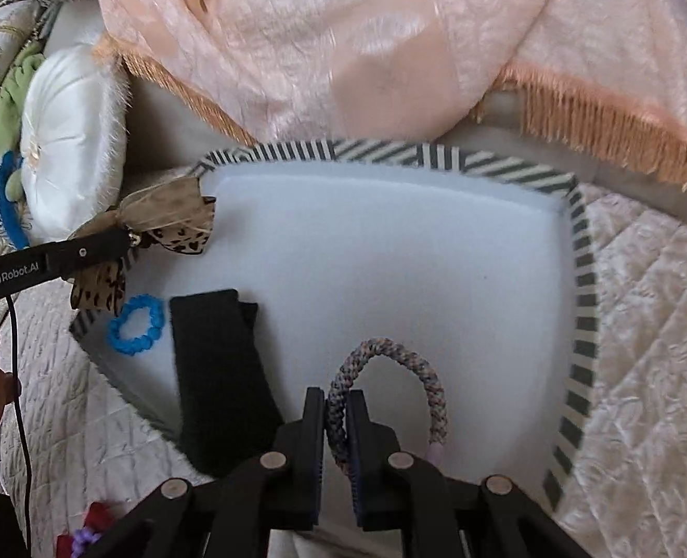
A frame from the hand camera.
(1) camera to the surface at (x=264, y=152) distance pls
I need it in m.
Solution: 0.273 m.
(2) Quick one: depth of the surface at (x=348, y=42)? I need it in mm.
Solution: 203 mm.
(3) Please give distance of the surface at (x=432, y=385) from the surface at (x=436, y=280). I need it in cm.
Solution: 7.2 cm.
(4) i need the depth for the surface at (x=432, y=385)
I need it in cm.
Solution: 12.0 cm.
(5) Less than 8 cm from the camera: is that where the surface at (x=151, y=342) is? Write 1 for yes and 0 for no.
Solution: 0
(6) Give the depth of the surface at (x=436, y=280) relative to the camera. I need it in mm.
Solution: 176 mm.
